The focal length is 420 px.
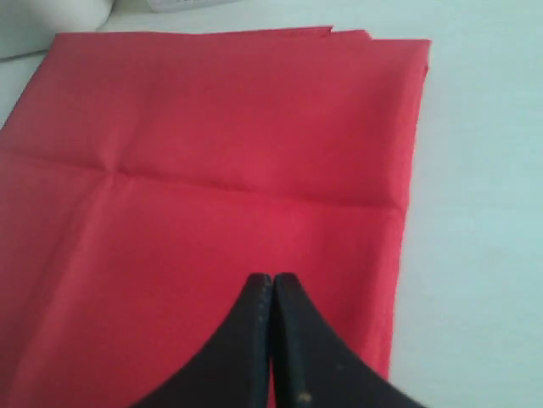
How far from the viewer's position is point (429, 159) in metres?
0.250

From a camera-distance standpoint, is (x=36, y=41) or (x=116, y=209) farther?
(x=36, y=41)

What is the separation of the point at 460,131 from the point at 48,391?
0.916ft

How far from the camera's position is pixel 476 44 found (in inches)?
11.26

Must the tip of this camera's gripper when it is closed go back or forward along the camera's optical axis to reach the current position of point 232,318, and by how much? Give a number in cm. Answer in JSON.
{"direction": "back", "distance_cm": 3.0}

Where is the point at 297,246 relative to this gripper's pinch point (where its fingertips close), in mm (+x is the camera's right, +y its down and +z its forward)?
(14, -1, 118)

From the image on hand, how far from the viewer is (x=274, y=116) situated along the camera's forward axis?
0.285 meters

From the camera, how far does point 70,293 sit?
260mm

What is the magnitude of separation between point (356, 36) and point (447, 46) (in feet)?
0.206

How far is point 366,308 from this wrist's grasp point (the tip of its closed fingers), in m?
0.106

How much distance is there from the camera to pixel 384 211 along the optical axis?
0.780 feet

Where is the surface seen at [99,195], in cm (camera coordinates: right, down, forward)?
(-11.9, 0.6, 29.5)

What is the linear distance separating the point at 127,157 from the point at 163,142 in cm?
3.0

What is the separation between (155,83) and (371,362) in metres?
0.253

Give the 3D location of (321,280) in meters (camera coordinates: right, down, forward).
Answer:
(0.028, 0.050, 0.224)

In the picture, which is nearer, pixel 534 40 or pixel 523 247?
pixel 523 247

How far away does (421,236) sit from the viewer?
0.229m

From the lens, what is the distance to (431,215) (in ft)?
0.765

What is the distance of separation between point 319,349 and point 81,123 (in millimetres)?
313

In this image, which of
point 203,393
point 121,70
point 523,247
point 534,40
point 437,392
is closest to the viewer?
point 203,393

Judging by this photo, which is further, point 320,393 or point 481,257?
point 481,257

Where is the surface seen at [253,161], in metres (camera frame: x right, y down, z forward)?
(-0.011, -0.017, 0.271)

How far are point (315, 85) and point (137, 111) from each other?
5.50 inches

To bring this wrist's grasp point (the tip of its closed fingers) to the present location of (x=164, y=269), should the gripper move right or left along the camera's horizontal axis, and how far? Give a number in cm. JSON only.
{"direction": "left", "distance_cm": 6.5}

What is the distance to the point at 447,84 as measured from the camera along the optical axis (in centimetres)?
27.5

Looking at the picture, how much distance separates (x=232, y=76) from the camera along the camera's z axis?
313mm

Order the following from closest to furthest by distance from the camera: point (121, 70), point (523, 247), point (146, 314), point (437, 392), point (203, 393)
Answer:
point (203, 393), point (437, 392), point (523, 247), point (146, 314), point (121, 70)
